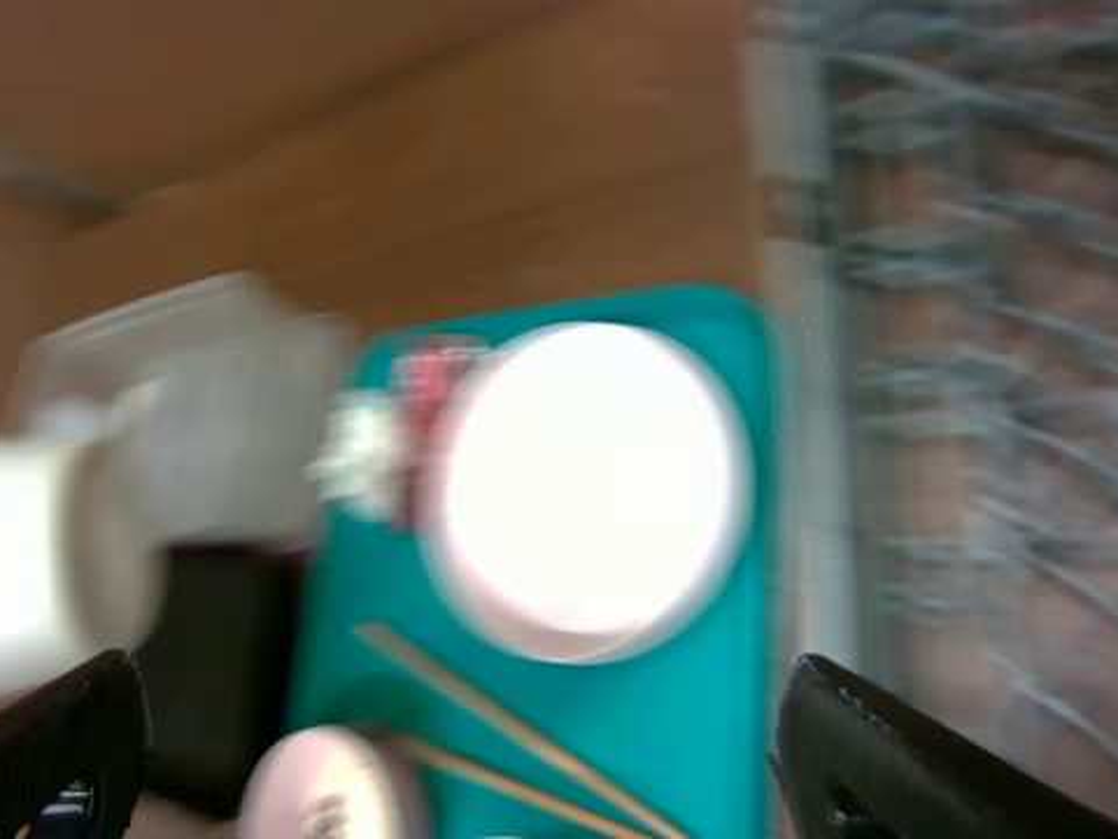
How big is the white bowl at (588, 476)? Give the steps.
True span ≈ 18.4 cm
Edges: (585, 325), (585, 663)
Apparent span = 663 - 325 = 338 px
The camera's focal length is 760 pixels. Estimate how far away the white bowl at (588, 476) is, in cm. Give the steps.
Distance = focal length · true span / apparent span = 760 · 18.4 / 338 = 41.4 cm
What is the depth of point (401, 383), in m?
0.536
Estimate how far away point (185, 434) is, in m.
0.707
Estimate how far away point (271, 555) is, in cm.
55.2
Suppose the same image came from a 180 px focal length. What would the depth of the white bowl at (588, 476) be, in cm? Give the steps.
Distance = focal length · true span / apparent span = 180 · 18.4 / 338 = 9.8 cm
